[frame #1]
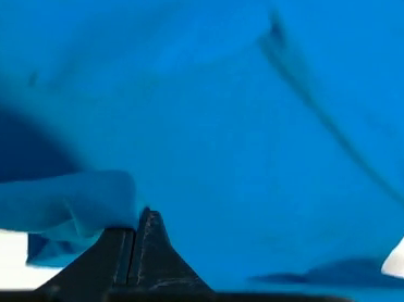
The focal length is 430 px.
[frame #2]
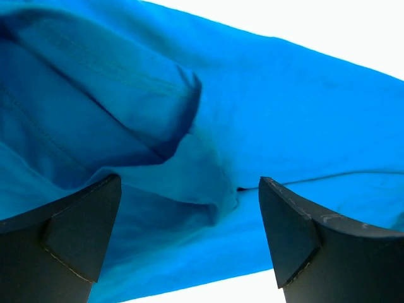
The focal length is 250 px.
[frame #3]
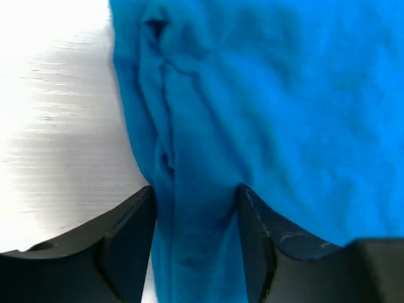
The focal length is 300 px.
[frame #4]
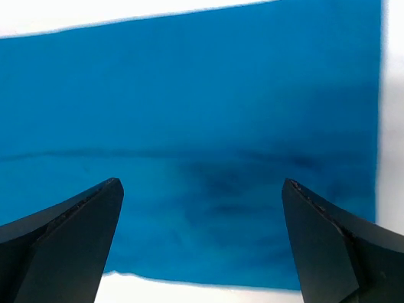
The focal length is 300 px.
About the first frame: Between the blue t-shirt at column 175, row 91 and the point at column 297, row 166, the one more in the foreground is the blue t-shirt at column 175, row 91.
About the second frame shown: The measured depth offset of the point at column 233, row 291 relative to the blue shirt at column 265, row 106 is 0.088 meters.
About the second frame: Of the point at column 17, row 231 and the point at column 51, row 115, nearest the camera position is the point at column 17, row 231.
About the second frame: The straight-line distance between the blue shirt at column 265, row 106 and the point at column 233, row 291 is 0.207 meters.
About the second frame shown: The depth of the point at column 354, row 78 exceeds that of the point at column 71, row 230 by 0.111 meters.
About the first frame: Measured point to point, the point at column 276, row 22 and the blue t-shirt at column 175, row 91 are 0.080 meters apart.
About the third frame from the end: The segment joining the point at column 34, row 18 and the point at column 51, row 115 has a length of 0.047 meters.
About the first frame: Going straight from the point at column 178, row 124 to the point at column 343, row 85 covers 0.149 meters.
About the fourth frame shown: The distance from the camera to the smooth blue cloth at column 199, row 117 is 0.209 meters.
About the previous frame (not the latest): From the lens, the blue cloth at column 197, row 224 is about 0.141 meters away.
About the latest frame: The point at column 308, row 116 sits 0.187 meters from the camera.
